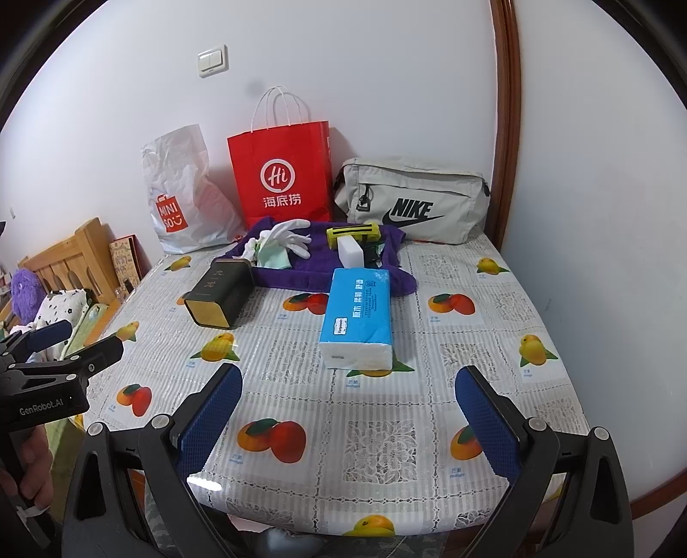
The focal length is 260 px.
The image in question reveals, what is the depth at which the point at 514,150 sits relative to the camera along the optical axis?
559 mm

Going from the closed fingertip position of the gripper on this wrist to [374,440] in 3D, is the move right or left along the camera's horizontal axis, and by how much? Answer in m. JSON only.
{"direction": "right", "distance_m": 0.027}

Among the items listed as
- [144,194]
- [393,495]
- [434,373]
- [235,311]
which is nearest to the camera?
[393,495]

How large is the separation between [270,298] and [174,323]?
20.0 cm

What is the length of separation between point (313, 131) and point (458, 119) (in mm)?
408

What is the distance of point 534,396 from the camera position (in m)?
0.276

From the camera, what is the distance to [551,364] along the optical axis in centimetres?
30.9

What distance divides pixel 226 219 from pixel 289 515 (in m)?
0.646

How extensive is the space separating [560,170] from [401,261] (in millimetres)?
447

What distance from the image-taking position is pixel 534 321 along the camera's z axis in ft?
1.264

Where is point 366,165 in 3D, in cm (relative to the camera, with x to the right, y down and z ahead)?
(3.8, -28.9, 55.7)

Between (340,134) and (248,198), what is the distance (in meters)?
0.296

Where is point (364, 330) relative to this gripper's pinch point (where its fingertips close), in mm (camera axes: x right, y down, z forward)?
(18, 10, 191)

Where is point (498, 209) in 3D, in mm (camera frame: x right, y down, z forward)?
(459, -254, 696)

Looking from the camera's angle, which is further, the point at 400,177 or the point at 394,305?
the point at 400,177

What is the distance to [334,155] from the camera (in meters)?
0.655

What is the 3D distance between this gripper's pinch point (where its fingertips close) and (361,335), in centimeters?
18.8

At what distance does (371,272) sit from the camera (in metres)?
0.411

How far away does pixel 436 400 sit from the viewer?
297mm

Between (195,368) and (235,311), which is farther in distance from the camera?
(235,311)

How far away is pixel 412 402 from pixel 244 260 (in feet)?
1.209

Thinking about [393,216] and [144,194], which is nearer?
[393,216]

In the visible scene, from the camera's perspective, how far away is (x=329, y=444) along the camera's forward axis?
26.1 centimetres

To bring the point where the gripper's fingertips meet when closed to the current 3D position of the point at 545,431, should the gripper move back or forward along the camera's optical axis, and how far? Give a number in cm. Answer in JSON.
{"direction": "back", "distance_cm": 7.0}

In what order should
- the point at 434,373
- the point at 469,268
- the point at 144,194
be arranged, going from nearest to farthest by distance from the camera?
the point at 434,373
the point at 469,268
the point at 144,194

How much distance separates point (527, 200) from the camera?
572 mm

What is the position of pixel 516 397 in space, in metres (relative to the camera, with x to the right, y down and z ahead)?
(0.222, 0.140, 0.281)
